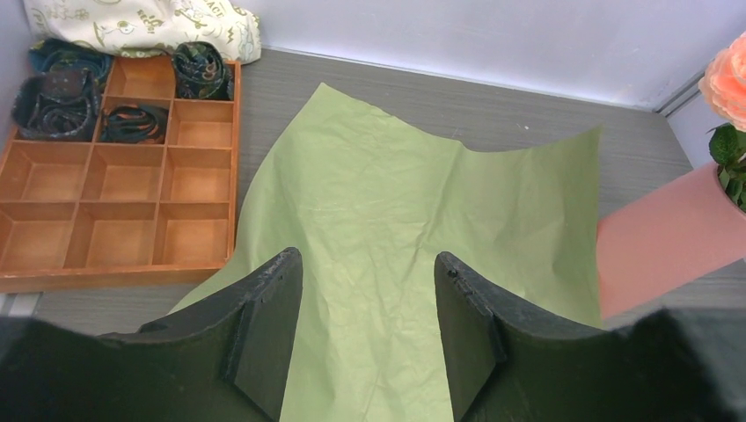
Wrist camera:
How far away along the pointing direction is the wooden tray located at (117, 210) from the gripper fingertips? Answer: 0.216 meters.
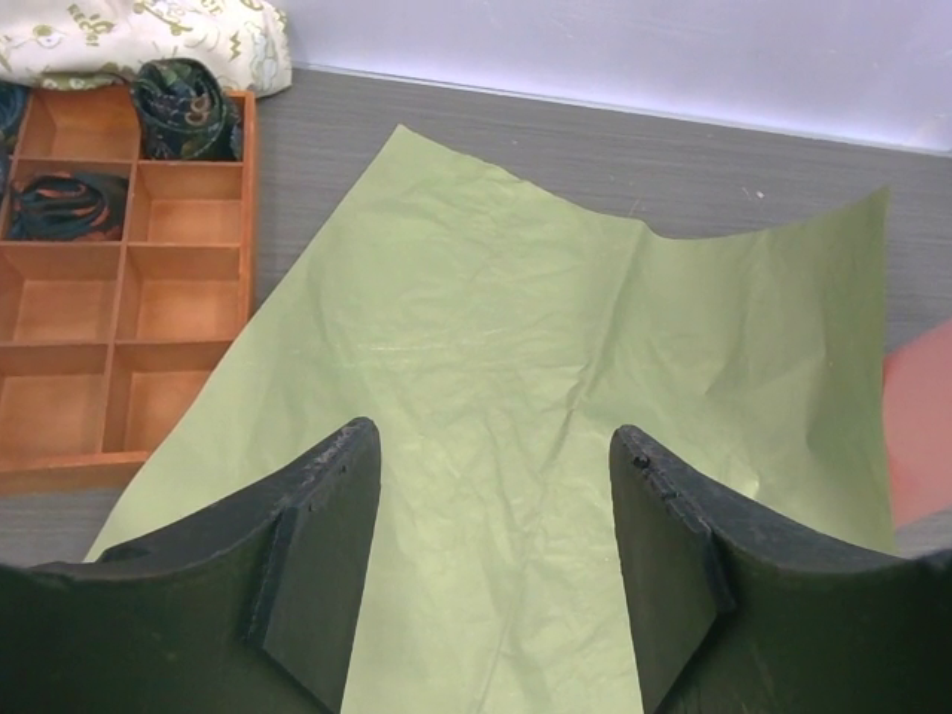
How far away along the pointing direction is the wooden tray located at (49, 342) from the gripper fingertips? Answer: 0.208 meters.
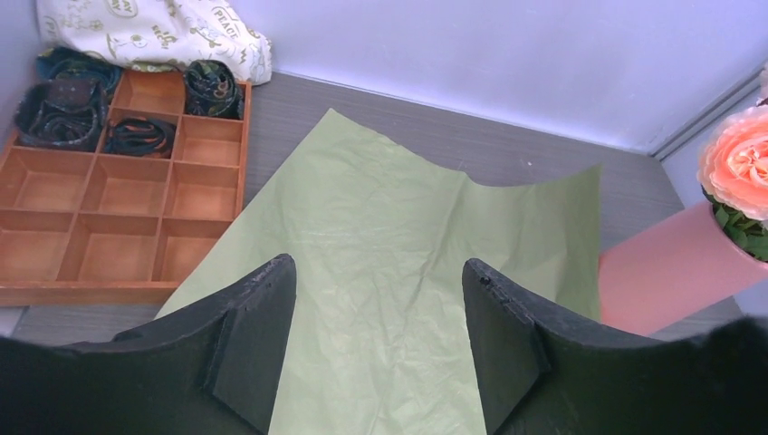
How far away along the pointing direction is the flower located at (732, 176) from the gripper fingertips? Answer: 0.115 meters.
